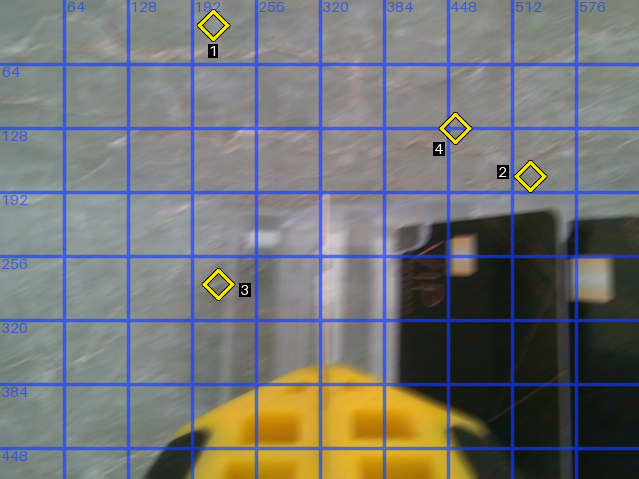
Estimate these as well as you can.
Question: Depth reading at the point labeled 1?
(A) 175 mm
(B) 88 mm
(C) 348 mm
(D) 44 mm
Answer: A

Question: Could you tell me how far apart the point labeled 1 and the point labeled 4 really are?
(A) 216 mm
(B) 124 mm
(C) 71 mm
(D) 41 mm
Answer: B

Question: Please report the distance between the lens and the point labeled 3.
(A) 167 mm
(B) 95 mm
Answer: A

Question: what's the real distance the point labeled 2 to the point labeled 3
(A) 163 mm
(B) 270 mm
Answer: A

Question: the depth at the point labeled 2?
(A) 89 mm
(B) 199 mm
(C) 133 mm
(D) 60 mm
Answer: B

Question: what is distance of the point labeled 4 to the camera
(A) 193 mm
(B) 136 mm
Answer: A

